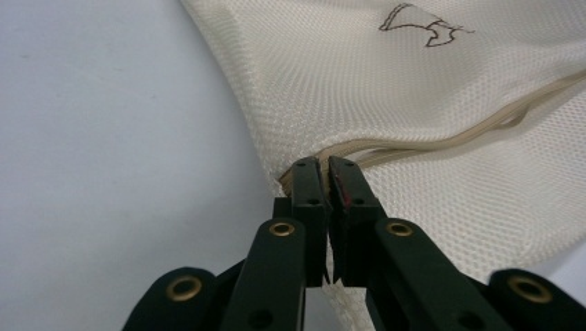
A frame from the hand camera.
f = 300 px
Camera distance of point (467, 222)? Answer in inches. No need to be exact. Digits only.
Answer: 7
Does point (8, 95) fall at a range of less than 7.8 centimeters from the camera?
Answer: no
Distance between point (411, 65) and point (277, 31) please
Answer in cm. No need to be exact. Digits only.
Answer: 11
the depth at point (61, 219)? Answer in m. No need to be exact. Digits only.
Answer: 0.14
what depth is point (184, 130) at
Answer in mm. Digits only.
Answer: 183
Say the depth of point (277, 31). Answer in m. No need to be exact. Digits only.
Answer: 0.23
